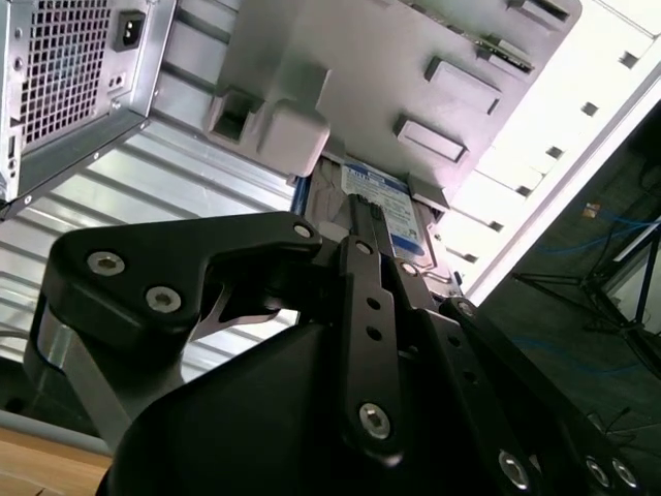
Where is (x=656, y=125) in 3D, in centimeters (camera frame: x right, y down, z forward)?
(88.6, -32.6, 109.7)

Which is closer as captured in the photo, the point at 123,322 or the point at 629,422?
the point at 123,322

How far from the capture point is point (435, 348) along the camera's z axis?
0.090 m

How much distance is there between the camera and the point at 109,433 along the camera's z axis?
2.73 inches

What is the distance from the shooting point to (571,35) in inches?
11.51

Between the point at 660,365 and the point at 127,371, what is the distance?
1264 millimetres

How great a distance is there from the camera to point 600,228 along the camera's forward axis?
127.2cm

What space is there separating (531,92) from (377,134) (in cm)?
12.2

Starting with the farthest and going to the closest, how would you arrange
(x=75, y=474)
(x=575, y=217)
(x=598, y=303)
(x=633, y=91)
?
(x=575, y=217) → (x=598, y=303) → (x=75, y=474) → (x=633, y=91)

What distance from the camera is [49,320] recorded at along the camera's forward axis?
0.247 feet

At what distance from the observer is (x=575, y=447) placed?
3.20 inches

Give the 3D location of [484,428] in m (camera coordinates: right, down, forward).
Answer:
(0.027, 0.032, 0.071)

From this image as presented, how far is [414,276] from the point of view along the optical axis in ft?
0.419

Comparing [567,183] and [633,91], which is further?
[567,183]

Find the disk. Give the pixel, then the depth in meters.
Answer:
(405,233), 0.264 meters

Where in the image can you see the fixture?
[372,62]

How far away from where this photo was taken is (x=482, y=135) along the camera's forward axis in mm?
326

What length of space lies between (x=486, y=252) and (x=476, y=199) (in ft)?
0.195

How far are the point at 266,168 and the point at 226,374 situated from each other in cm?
30.6
